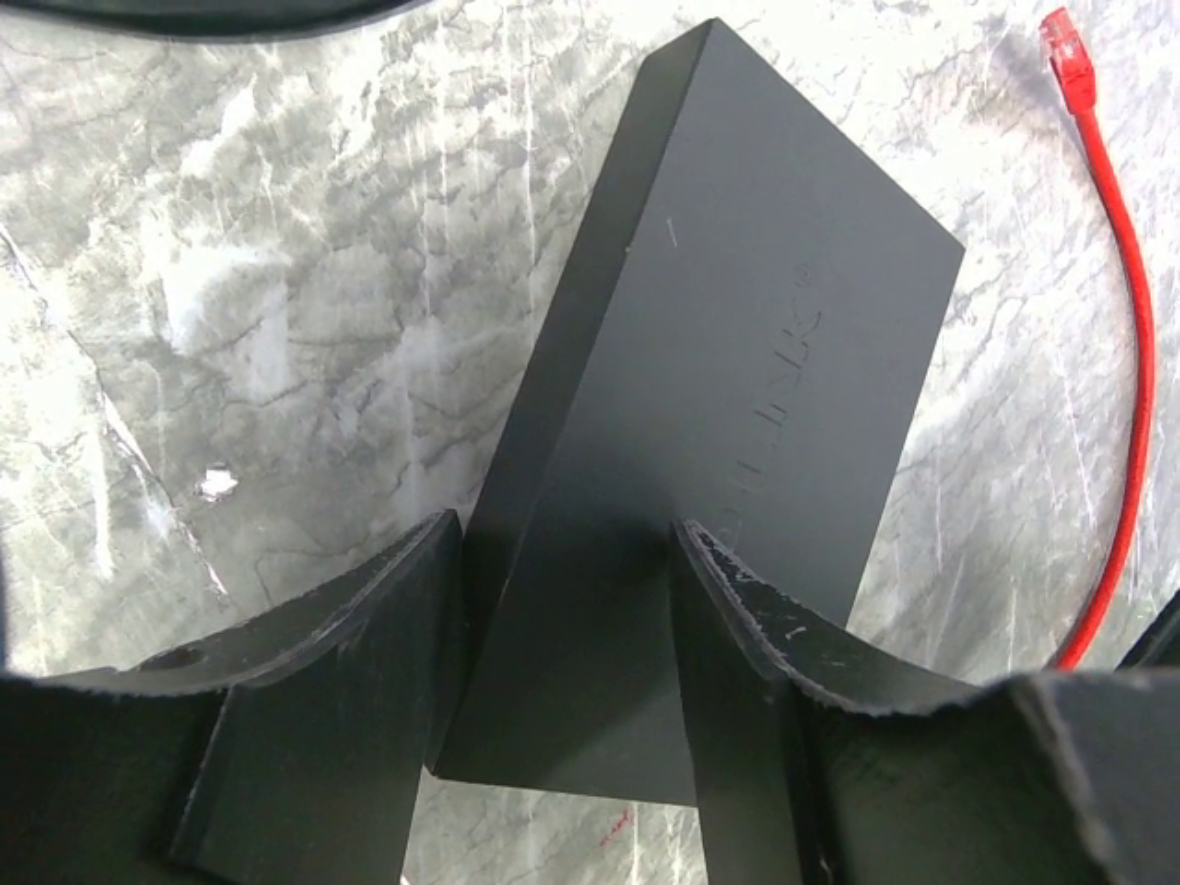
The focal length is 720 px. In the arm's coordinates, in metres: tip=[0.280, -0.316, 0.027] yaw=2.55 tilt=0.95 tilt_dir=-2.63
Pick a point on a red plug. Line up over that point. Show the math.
Red plug: at (1062, 41)
Where the gripper would land: (558, 532)
Gap right in the picture ≈ 0.191 m
Gap up in the picture ≈ 0.150 m
Picture right, in the arm's axes = (cos(yaw), sin(yaw)) = (cos(2.55), sin(2.55)) = (-0.830, 0.558)
Picture up, in the arm's axes = (-sin(yaw), cos(yaw)) = (-0.558, -0.830)
Move = gap right * picture right + gap up * picture up = 0.191 * (-0.830, 0.558) + 0.150 * (-0.558, -0.830) = (-0.242, -0.018) m
Target = tip + move = (0.280, -0.316) + (-0.242, -0.018) = (0.038, -0.334) m
Distance to move = sqrt((-0.242)^2 + (-0.018)^2) = 0.243 m
Lined up already (within 0.02 m)? 0.243 >= 0.02, so no
